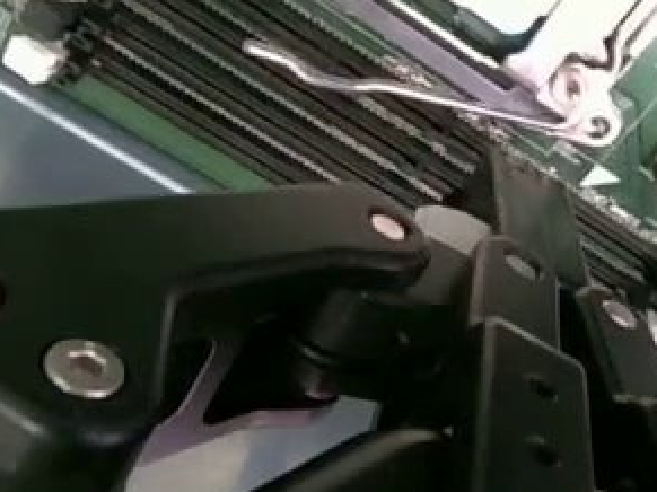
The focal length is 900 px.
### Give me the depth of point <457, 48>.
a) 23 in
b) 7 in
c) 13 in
b

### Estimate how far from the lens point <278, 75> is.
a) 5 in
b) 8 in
b

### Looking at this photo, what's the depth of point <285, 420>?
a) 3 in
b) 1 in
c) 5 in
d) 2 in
c

